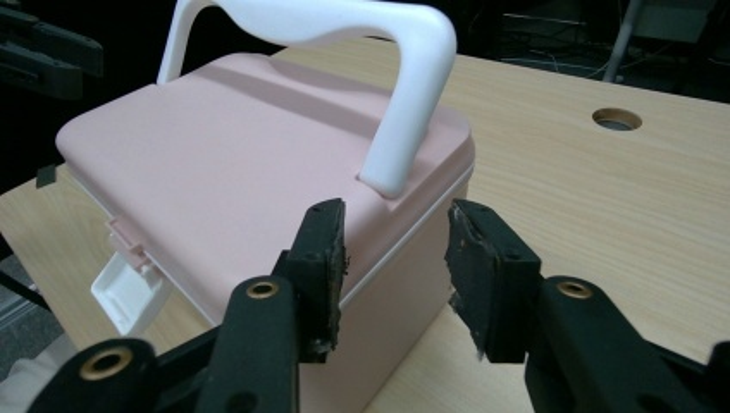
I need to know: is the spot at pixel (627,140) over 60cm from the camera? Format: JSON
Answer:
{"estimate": false}
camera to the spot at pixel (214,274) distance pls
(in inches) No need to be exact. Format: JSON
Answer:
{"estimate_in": 5}
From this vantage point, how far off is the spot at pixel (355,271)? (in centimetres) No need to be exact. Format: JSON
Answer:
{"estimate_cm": 15}
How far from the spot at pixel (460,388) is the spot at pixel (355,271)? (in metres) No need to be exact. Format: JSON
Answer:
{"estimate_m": 0.14}
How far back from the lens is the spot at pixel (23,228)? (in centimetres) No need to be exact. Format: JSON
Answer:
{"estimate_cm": 40}
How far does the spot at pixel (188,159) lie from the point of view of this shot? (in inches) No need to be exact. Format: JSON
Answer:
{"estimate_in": 7}
